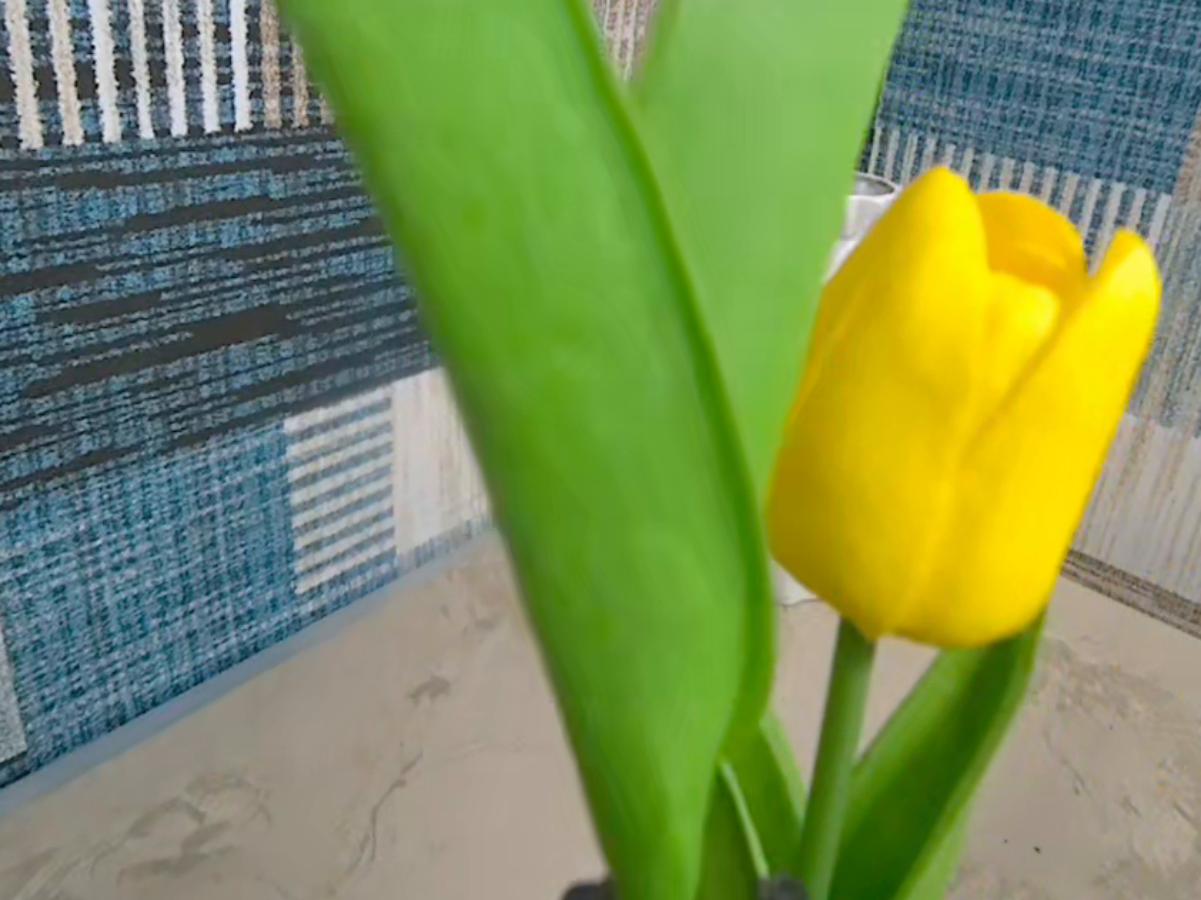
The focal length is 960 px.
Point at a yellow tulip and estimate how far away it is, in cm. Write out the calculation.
Pixel: (979, 350)
Endpoints: (880, 637), (1026, 197)
Size in the image = √((1026 - 880)² + (637 - 197)²) = 464 px
Real size ≈ 4.4 cm
Distance = focal length · real size / size in the image = 960 · 4.4 / 464 = 9.1 cm
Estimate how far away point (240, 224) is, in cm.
46.0
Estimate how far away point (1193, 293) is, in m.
0.632
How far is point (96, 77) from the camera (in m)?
0.390
